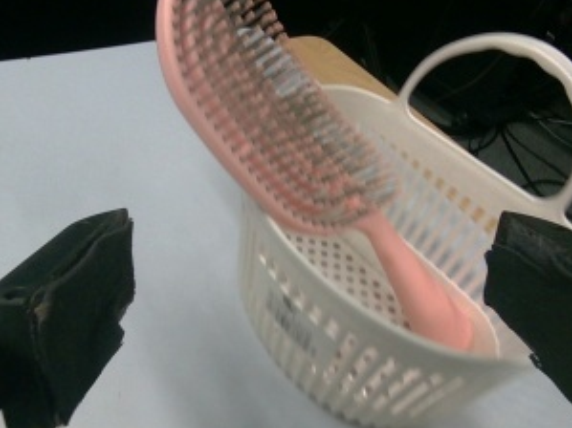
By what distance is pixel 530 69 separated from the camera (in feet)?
4.94

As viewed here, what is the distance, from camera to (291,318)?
17.3 cm

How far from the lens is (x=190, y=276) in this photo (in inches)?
9.81

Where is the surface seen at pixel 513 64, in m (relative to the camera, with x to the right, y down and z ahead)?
(0.745, -0.493, 1.383)

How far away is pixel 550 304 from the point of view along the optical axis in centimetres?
7.9

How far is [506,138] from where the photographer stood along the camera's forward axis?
1.66m

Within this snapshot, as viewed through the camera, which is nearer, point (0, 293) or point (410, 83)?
point (0, 293)

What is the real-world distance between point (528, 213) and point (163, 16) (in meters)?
0.17

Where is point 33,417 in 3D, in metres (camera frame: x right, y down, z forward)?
(-0.039, 0.032, 0.063)

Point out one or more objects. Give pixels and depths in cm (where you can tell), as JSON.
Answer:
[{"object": "basket wall", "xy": [360, 360], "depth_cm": 15.6}, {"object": "brush", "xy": [284, 123]}]

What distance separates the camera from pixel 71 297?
65mm

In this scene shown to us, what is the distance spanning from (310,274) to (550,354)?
0.08 metres

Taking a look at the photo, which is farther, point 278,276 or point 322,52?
point 322,52

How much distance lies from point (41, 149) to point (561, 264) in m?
0.32

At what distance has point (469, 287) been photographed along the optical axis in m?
0.24

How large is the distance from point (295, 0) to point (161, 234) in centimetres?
125.0

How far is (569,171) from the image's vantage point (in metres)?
1.59

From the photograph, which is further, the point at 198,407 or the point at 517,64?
the point at 517,64
